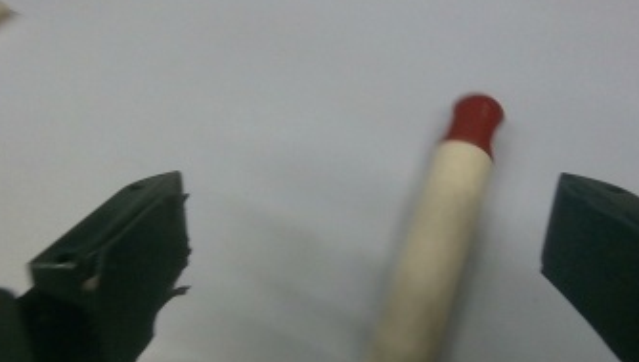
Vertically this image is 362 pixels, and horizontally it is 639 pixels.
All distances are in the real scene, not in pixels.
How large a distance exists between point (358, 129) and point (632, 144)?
119 millimetres

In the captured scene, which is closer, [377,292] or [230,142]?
[377,292]

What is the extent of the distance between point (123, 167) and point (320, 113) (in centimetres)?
9.9

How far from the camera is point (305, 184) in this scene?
0.605 ft

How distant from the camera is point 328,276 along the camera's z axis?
6.34 inches

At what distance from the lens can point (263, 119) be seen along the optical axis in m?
0.207

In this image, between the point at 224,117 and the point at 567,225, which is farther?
the point at 224,117

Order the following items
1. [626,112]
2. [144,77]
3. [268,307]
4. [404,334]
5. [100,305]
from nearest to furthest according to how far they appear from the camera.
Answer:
[100,305], [404,334], [268,307], [626,112], [144,77]

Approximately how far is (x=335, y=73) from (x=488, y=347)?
146mm

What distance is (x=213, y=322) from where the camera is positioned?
15.7cm

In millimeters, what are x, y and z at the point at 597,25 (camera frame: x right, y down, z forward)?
(149, -83, 218)

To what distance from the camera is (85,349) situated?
6.2cm

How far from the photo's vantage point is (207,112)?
0.215 m

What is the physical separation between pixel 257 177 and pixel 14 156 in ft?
0.425

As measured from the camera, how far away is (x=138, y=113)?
21.9 centimetres

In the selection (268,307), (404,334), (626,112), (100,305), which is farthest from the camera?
(626,112)

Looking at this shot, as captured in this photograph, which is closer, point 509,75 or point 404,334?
point 404,334

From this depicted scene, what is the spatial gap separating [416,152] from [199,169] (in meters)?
0.100

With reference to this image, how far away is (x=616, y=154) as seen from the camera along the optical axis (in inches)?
6.91

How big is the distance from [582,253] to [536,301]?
0.264 ft

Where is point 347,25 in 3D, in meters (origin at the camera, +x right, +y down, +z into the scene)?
(0.016, -0.090, 0.239)

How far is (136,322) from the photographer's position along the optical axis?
0.071 metres

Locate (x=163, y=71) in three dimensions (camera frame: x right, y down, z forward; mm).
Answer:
(-88, -62, 235)
